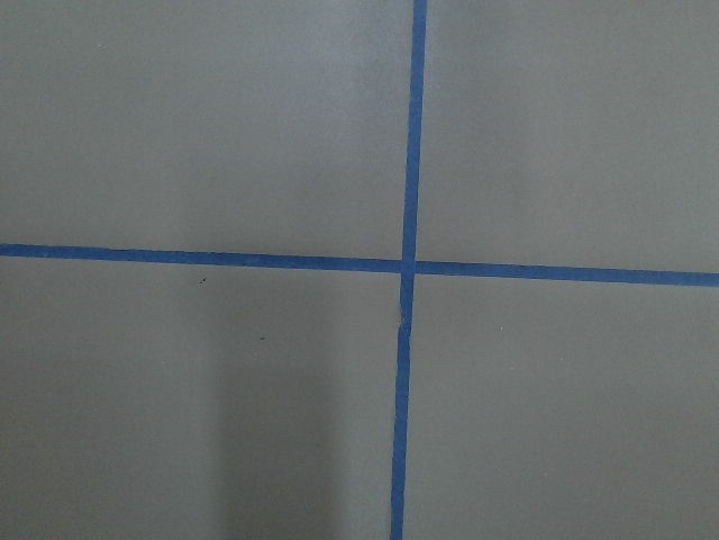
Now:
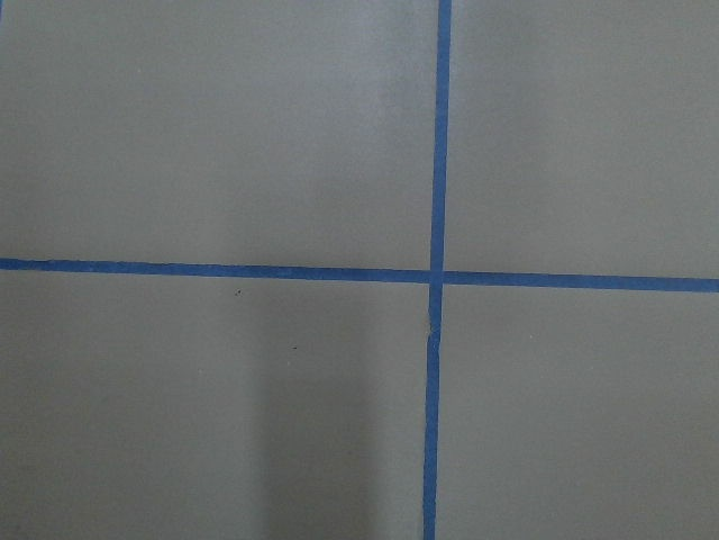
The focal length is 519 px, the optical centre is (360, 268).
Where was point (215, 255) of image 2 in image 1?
[178, 242]
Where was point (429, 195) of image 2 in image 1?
[402, 183]
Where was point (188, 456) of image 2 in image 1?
[148, 449]
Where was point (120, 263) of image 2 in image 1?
[78, 248]
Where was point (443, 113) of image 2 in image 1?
[417, 98]
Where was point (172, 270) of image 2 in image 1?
[133, 256]
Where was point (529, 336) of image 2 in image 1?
[500, 328]
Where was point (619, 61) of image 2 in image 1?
[595, 51]
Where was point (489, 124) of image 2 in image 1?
[463, 111]
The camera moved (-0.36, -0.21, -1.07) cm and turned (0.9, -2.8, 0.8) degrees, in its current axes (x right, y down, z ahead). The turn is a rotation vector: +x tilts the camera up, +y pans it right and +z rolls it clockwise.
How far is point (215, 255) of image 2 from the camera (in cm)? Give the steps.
Match in image 1: (178, 242)
Lens distortion: small
Corrected for the turn = (178, 242) rotated by (-0.9, 2.8, -0.8) degrees = (206, 253)
Disparity in x = 206 - 215 = -9 px, too small to triangulate
Estimated depth ~ 42.5 cm
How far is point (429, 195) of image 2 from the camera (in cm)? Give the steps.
Match in image 1: (402, 183)
Lens distortion: small
Corrected for the turn = (402, 183) rotated by (-0.9, 2.8, -0.8) degrees = (426, 190)
Disparity in y = 190 - 195 = -5 px, too small to triangulate
Estimated depth ~ 40.9 cm
